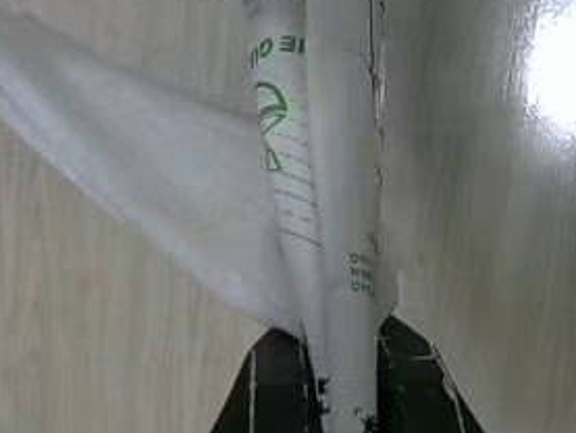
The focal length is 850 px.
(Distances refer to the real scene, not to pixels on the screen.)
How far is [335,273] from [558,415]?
569 millimetres

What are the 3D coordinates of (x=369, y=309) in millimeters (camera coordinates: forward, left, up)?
(86, -8, -9)

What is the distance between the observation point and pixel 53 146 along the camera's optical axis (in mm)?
119

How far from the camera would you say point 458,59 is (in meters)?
0.589

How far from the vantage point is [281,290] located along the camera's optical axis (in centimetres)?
10.0

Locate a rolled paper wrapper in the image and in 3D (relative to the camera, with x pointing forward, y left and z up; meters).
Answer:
[327, 111], at (0.096, -0.005, 0.012)

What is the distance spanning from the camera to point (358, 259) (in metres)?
0.088

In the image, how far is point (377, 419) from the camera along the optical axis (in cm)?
8.3

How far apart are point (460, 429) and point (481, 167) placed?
53.6cm

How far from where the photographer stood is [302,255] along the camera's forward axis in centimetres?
8.9

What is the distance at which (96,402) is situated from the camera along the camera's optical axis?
0.682 metres

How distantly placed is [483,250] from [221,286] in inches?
20.46

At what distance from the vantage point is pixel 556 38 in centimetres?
57.1

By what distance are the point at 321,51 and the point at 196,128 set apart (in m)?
0.027

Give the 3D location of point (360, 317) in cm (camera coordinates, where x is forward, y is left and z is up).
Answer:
(8.5, -0.7, -1.0)
